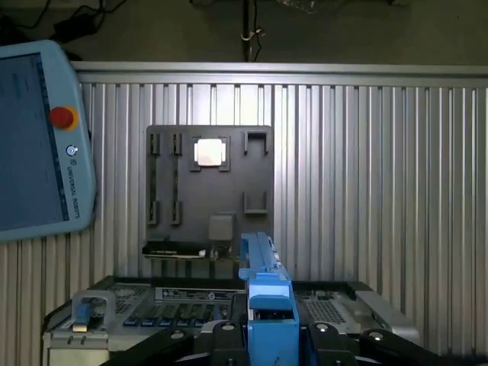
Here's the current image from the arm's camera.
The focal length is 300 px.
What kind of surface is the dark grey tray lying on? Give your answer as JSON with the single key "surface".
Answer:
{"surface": "ribbed silver metal"}
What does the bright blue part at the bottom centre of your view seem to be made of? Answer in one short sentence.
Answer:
It seems to be made of plastic.
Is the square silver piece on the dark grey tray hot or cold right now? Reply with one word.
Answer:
Unknown
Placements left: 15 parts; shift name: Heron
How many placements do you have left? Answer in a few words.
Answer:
15 parts left
For the log: distance between the square silver processor chip near [210, 152] and the dark grey tray near [175, 191] in cm? Tell me briefly.
Answer:
Roughly 8.4 cm in a straight line.
